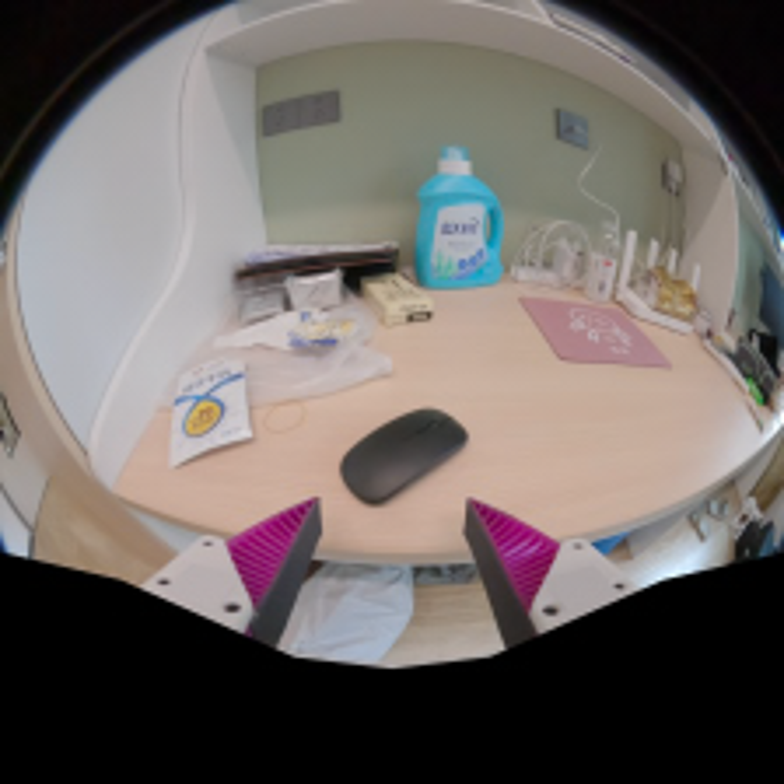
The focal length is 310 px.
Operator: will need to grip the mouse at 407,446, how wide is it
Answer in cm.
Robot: My estimate is 5 centimeters.
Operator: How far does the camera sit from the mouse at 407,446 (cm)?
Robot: Around 24 centimeters.
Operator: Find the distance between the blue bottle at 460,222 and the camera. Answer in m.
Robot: The depth is 0.46 meters.
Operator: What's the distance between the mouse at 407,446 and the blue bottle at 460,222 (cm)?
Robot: It comes to 42 centimeters.
